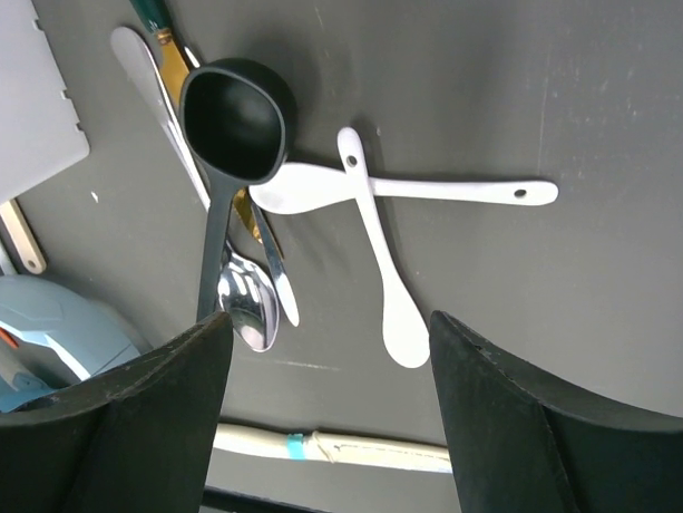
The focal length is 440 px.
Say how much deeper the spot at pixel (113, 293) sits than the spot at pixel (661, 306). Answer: 10.1 centimeters
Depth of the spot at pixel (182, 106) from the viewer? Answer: 16.7 centimeters
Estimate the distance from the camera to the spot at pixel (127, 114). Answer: 21.0 centimeters
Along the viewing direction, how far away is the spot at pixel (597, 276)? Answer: 18.9 centimeters
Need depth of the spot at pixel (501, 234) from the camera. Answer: 19.1 centimeters
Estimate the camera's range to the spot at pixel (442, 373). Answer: 13.0 centimeters
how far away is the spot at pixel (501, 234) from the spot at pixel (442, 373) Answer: 8.5 centimeters
